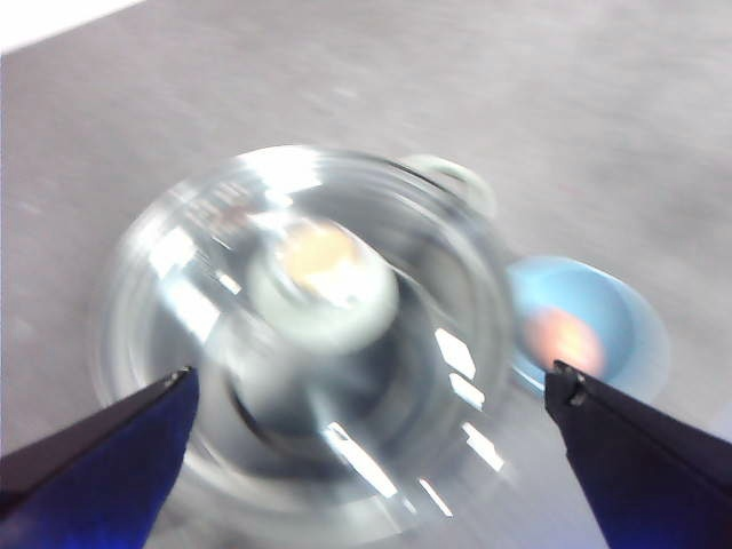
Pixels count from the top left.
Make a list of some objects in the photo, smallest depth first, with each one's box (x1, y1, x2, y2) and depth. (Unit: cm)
- clear glass lid: [93, 146, 512, 547]; 26.5 cm
- blue bowl: [509, 256, 669, 401]; 40.5 cm
- orange object: [524, 308, 605, 377]; 42.4 cm

